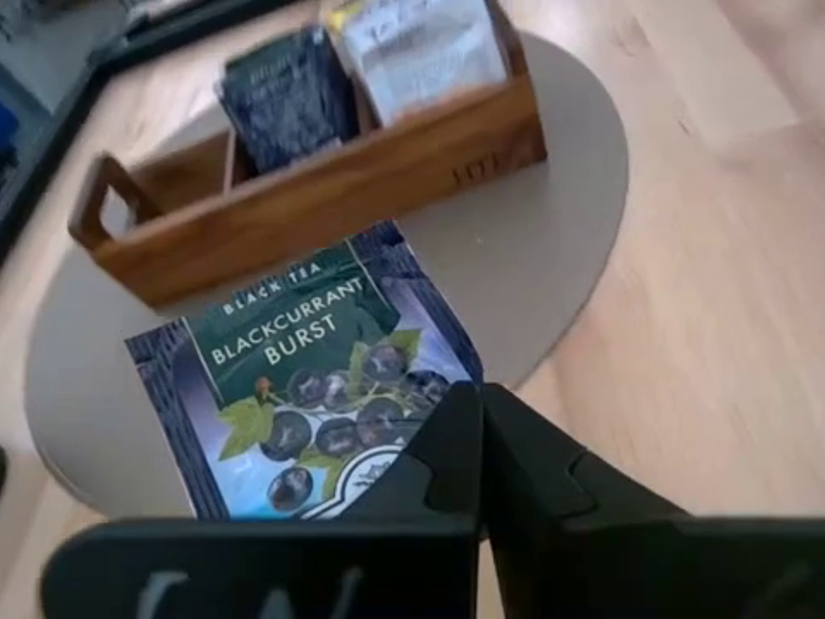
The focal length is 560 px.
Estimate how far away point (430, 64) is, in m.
0.266
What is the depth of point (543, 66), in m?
0.337
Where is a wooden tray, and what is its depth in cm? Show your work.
Pixel: (224, 222)
Edges: (86, 247), (532, 86)
Apparent size = √((532 − 86)² + (247 − 86)²) = 474 px
Actual size ≈ 23.8 cm
Distance from the camera = focal length × actual size ÷ apparent size = 560 × 23.8 ÷ 474 = 28.1 cm
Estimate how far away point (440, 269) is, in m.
0.268
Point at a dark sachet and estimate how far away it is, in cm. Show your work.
Pixel: (284, 86)
Edges: (236, 126), (345, 74)
Apparent size = √((345 − 236)² + (126 − 74)²) = 121 px
Actual size ≈ 6.5 cm
Distance from the camera = focal length × actual size ÷ apparent size = 560 × 6.5 ÷ 121 = 30.1 cm
